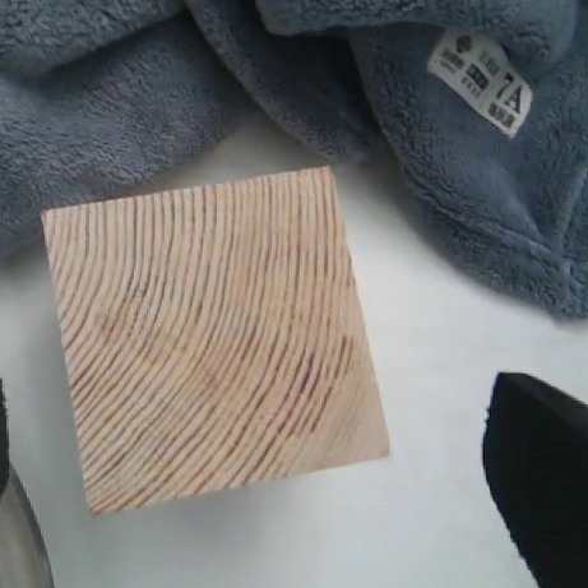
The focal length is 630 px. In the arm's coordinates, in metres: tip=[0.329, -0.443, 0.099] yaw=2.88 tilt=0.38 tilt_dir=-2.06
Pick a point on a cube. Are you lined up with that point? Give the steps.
Cube: at (213, 337)
Going straight down, the gripper lands at: (235, 404)
Gap right in the picture ≈ -0.005 m
Gap up in the picture ≈ 0.017 m
Picture right, in the arm's axes = (cos(yaw), sin(yaw)) = (cos(2.88), sin(2.88)) = (-0.966, 0.259)
Picture up, in the arm's axes = (-sin(yaw), cos(yaw)) = (-0.259, -0.966)
Move = gap right × picture right + gap up × picture up = -0.005 × (-0.966, 0.259) + 0.017 × (-0.259, -0.966) = (0.000, -0.018) m
Goal = tip + move = (0.329, -0.443) + (0.000, -0.018) = (0.329, -0.461) m
Length of the move = √(0.000² + (-0.018)²) = 0.018 m
Lined up (within 0.02 m)? 0.018 < 0.02, so yes
